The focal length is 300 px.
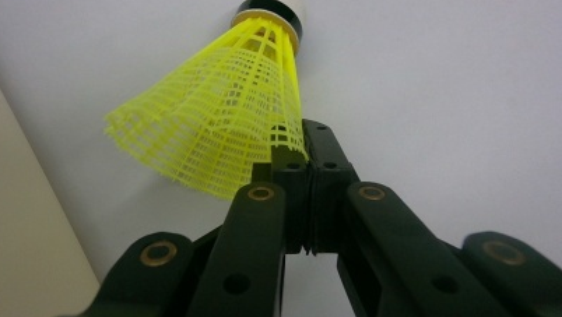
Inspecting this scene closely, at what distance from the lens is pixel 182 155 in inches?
4.08

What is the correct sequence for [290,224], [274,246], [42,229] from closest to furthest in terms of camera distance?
[274,246]
[290,224]
[42,229]

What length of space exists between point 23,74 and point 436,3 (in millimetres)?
184

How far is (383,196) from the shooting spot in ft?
0.259

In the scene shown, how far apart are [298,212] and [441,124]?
8.6 cm

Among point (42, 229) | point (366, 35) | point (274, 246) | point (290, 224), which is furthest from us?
point (366, 35)

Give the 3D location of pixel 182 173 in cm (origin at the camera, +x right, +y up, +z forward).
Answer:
(-3.4, -0.5, 10.5)

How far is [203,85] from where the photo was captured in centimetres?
9.1

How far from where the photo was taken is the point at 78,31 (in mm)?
128

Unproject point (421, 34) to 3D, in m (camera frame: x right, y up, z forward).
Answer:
(0.063, 0.056, 0.137)

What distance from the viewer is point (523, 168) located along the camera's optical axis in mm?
134

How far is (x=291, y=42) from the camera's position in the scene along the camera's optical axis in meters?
0.111

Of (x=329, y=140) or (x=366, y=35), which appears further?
(x=366, y=35)

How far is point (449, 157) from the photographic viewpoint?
13.3cm

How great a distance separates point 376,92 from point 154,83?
96mm

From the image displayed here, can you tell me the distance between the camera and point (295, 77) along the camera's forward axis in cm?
10.4

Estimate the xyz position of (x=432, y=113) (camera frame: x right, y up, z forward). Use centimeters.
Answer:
(6.7, 2.0, 13.4)

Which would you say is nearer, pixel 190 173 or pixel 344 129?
pixel 190 173

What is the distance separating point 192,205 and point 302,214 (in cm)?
5.2

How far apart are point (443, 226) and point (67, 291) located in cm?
15.3

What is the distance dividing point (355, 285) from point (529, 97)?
127 millimetres

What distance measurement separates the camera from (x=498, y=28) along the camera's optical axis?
140 millimetres
